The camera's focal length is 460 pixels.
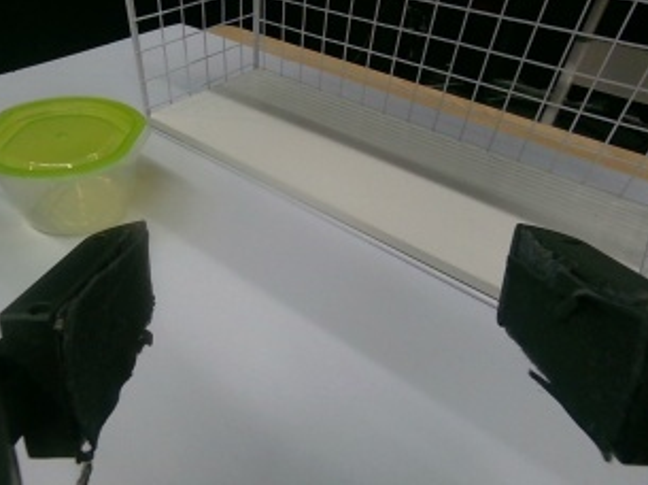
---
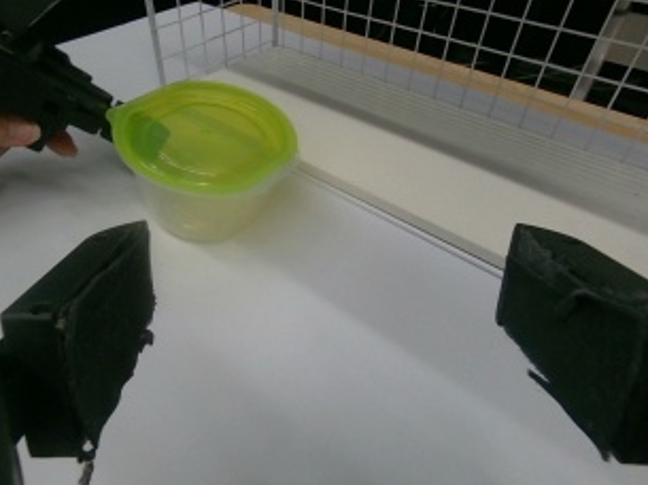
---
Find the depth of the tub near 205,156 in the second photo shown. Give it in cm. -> 29.0 centimetres
